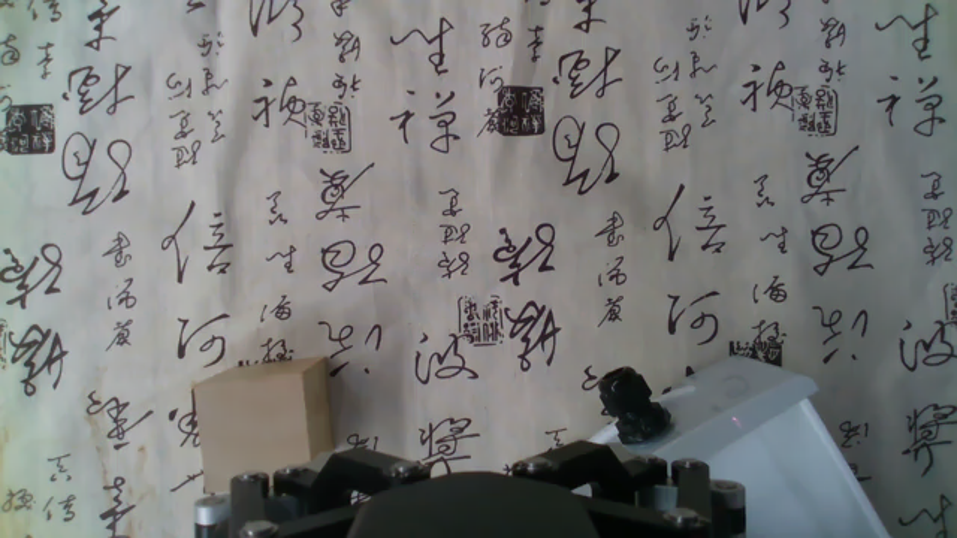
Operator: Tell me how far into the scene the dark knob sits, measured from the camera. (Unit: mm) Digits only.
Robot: 344
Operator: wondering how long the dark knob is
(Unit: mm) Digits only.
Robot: 38
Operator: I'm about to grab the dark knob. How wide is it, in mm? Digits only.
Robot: 23
